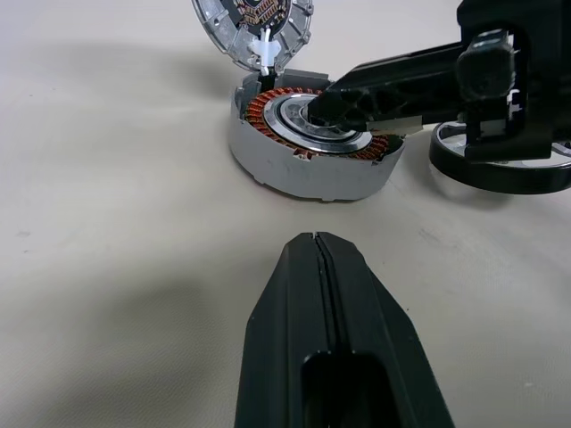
Looking through the camera, the surface at (491, 220) is about twenty centimetres away.
distance from the surface at (311, 116) to the surface at (447, 72) is roughly seven centimetres
The range from the camera to the surface at (379, 292) is seven centimetres.
From the camera's viewpoint, the farther of the surface at (447, 72) and the surface at (415, 238) is the surface at (415, 238).
The estimated depth of the surface at (358, 291) from the camera is seven centimetres.
Between the surface at (311, 116) and the surface at (520, 135), the one that comes first in depth is the surface at (520, 135).
The distance separating the surface at (491, 220) and the surface at (415, 238) is roughly six centimetres.
